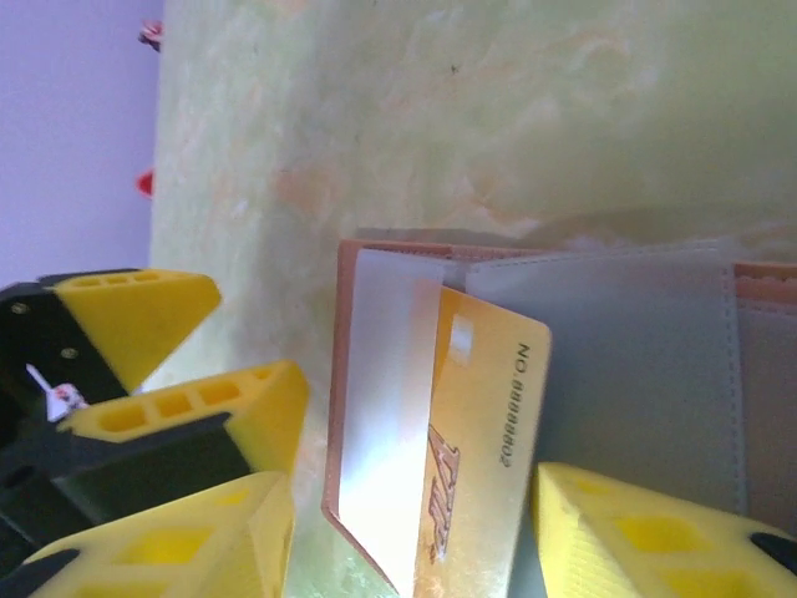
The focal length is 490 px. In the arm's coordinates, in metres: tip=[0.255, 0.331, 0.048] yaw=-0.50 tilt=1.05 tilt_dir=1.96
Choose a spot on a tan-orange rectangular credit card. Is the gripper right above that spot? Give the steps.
Tan-orange rectangular credit card: at (488, 411)
Spot straight below the gripper: (476, 476)
Gap right in the picture ≈ 0.005 m
Gap up in the picture ≈ 0.014 m
Picture right, in the arm's axes = (cos(yaw), sin(yaw)) = (cos(-0.50), sin(-0.50)) = (0.878, -0.479)
Picture up, in the arm's axes = (-sin(yaw), cos(yaw)) = (0.479, 0.878)
Move = gap right × picture right + gap up × picture up = 0.005 × (0.878, -0.479) + 0.014 × (0.479, 0.878) = (0.011, 0.010) m
Goal = tip + move = (0.255, 0.331) + (0.011, 0.010) = (0.266, 0.341) m
Length of the move = √(0.011² + 0.010²) = 0.015 m
Lined up (within 0.02 m)? 0.015 < 0.02, so yes
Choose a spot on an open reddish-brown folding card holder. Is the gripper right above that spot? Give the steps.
Open reddish-brown folding card holder: at (623, 361)
Spot straight below the gripper: (476, 476)
Gap right in the picture ≈ 0.027 m
Gap up in the picture ≈ 0.023 m
Picture right, in the arm's axes = (cos(yaw), sin(yaw)) = (cos(-0.50), sin(-0.50)) = (0.878, -0.479)
Picture up, in the arm's axes = (-sin(yaw), cos(yaw)) = (0.479, 0.878)
Move = gap right × picture right + gap up × picture up = 0.027 × (0.878, -0.479) + 0.023 × (0.479, 0.878) = (0.035, 0.007) m
Goal = tip + move = (0.255, 0.331) + (0.035, 0.007) = (0.290, 0.338) m
Length of the move = √(0.035² + 0.007²) = 0.036 m
Lined up (within 0.02 m)? 0.036 ≥ 0.02, so no
